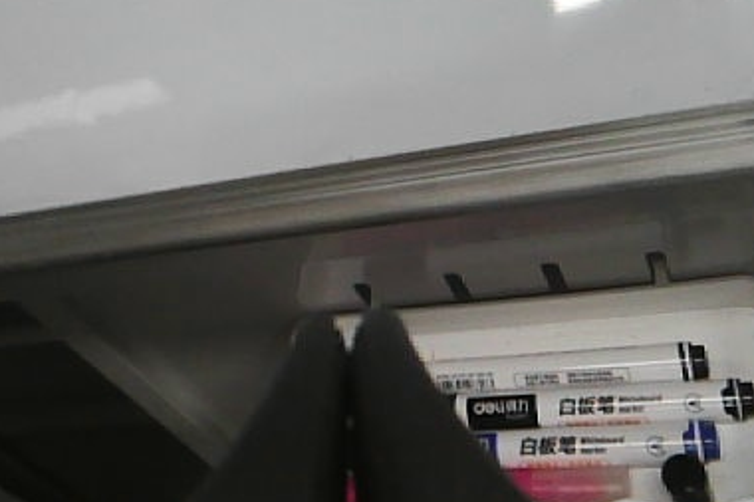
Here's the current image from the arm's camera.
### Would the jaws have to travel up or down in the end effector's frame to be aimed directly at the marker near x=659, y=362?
down

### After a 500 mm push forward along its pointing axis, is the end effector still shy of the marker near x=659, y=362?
no

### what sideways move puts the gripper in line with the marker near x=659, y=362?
12.3 cm to the right

